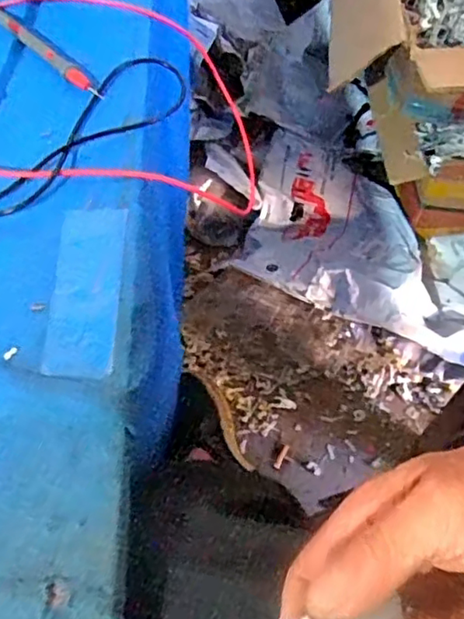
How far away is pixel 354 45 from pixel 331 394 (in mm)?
552

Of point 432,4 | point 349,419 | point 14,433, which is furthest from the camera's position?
point 349,419

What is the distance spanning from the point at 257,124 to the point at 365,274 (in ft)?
1.069

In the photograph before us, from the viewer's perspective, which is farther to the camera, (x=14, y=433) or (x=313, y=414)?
(x=313, y=414)

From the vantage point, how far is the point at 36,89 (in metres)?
0.457

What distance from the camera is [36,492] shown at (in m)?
0.351

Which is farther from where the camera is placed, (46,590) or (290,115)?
(290,115)

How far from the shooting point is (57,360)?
37.8cm

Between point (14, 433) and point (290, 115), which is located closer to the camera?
point (14, 433)

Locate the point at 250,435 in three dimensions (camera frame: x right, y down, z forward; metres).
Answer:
(0.033, 0.195, 0.993)

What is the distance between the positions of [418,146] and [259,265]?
1.031 feet

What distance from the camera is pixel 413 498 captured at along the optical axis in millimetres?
242

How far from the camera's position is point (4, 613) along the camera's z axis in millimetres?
330

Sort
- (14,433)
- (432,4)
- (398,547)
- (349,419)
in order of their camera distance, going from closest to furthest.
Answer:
1. (398,547)
2. (14,433)
3. (432,4)
4. (349,419)

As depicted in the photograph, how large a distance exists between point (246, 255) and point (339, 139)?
262 mm

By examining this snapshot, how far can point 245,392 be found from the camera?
101.5 cm

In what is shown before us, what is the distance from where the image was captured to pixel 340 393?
3.261 ft

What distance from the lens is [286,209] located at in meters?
1.099

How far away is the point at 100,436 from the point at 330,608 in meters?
0.168

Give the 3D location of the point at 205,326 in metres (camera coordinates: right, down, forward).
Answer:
(-0.041, 0.027, 1.049)

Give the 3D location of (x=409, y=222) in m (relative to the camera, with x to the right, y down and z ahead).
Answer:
(0.309, -0.151, 1.026)

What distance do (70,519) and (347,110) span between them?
889mm

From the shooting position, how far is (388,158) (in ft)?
2.991
